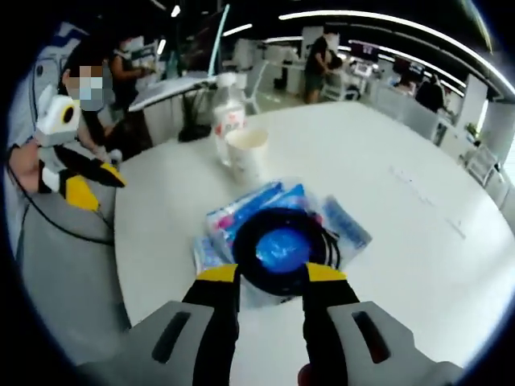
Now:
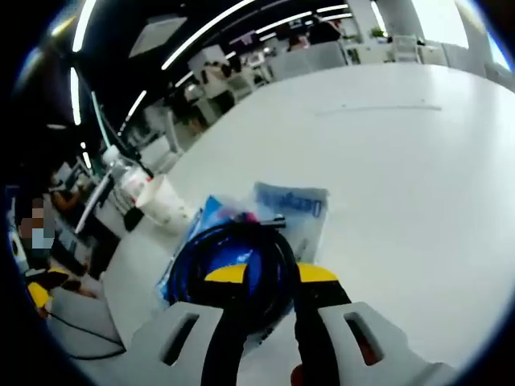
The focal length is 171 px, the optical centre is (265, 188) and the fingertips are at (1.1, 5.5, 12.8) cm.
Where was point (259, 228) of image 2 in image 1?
[324, 233]
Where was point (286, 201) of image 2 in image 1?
[345, 226]
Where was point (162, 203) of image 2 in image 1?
[253, 158]
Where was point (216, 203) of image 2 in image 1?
[302, 192]
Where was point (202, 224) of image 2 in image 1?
[279, 199]
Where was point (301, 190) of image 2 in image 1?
[358, 227]
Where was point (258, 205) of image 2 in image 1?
[324, 213]
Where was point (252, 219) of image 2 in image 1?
[319, 222]
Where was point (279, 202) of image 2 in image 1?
[340, 222]
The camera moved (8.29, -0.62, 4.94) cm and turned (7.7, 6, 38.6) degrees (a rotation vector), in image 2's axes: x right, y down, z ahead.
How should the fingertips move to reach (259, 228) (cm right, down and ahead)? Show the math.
Match in image 1: (324, 233)
Lens distortion: too large to triangulate
Depth ≈ 14.6 cm
Right of the camera = (x - centre x) * depth / focal length = (259 - 265) * 14.6 / 171 = -0.5 cm
Down from the camera = (y - centre y) * depth / focal length = (228 - 188) * 14.6 / 171 = 3.4 cm
Offset = (right, down, depth) - fingertips = (-0.5, 3.4, 14.6) - (1.1, 5.5, 12.8) = (-1.6, -2.1, 1.8) cm
Is that point where the fingertips would close? no
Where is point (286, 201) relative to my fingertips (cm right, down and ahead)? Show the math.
Match in image 1: (345, 226)
Lens distortion: too large to triangulate
Depth ≈ 16.7 cm
Right of the camera = (x - centre x) * depth / focal length = (286 - 265) * 16.7 / 171 = 2.1 cm
Down from the camera = (y - centre y) * depth / focal length = (201 - 188) * 16.7 / 171 = 1.3 cm
Offset = (right, down, depth) - fingertips = (2.1, 1.3, 16.7) - (1.1, 5.5, 12.8) = (1.0, -4.2, 3.9) cm
Is that point where the fingertips would close? no
